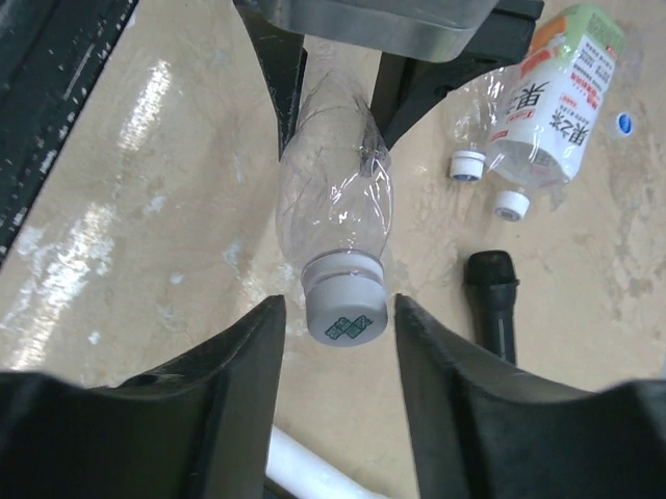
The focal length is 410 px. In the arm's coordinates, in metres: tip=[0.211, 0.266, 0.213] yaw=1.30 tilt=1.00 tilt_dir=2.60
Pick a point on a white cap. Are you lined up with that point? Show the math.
White cap: at (343, 283)
Going straight down, the gripper lands at: (337, 305)
Error right in the image: about -0.001 m
Error up in the image: about 0.008 m
Image right, in the arm's axes = (cos(yaw), sin(yaw)) = (cos(1.30), sin(1.30)) = (0.267, 0.964)
Image up, in the arm's axes = (-sin(yaw), cos(yaw)) = (-0.964, 0.267)
Move = error right * image right + error up * image up = -0.001 * (0.267, 0.964) + 0.008 * (-0.964, 0.267) = (-0.008, 0.001) m
Goal = tip + move = (0.211, 0.266) + (-0.008, 0.001) = (0.203, 0.267) m
Distance to move = sqrt((-0.008)^2 + 0.001^2) = 0.008 m
Lined up (within 0.02 m)? 0.008 < 0.02, so yes
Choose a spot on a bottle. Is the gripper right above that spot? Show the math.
Bottle: at (334, 213)
Going straight down, the gripper lands at: (337, 305)
Error right in the image: about 0.002 m
Error up in the image: about 0.035 m
Image right, in the arm's axes = (cos(yaw), sin(yaw)) = (cos(1.30), sin(1.30)) = (0.267, 0.964)
Image up, in the arm's axes = (-sin(yaw), cos(yaw)) = (-0.964, 0.267)
Move = error right * image right + error up * image up = 0.002 * (0.267, 0.964) + 0.035 * (-0.964, 0.267) = (-0.033, 0.011) m
Goal = tip + move = (0.211, 0.266) + (-0.033, 0.011) = (0.178, 0.277) m
Distance to move = sqrt((-0.033)^2 + 0.011^2) = 0.035 m
Lined up (within 0.02 m)? 0.035 >= 0.02, so no
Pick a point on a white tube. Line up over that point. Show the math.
White tube: at (295, 468)
Going straight down, the gripper lands at: (337, 305)
Error right in the image: about 0.033 m, after correcting for the viewing angle (in raw pixels, the point is left of the landing spot)
Error up in the image: about -0.134 m
Image right, in the arm's axes = (cos(yaw), sin(yaw)) = (cos(1.30), sin(1.30)) = (0.267, 0.964)
Image up, in the arm's axes = (-sin(yaw), cos(yaw)) = (-0.964, 0.267)
Move = error right * image right + error up * image up = 0.033 * (0.267, 0.964) + (-0.134) * (-0.964, 0.267) = (0.138, -0.004) m
Goal = tip + move = (0.211, 0.266) + (0.138, -0.004) = (0.349, 0.262) m
Distance to move = sqrt(0.138^2 + (-0.004)^2) = 0.138 m
Already lined up (within 0.02 m)? 0.138 >= 0.02, so no
